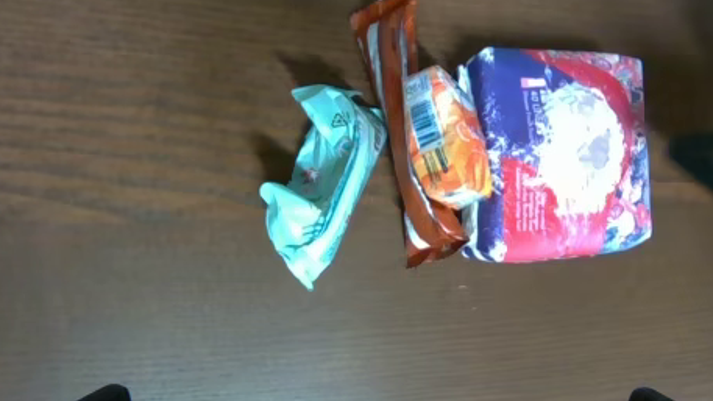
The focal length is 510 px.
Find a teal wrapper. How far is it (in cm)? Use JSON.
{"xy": [309, 205], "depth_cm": 27.8}
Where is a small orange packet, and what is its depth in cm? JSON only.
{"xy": [448, 155], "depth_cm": 27.9}
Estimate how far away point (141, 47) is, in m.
0.305
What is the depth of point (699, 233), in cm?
41.6
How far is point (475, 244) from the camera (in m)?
0.317
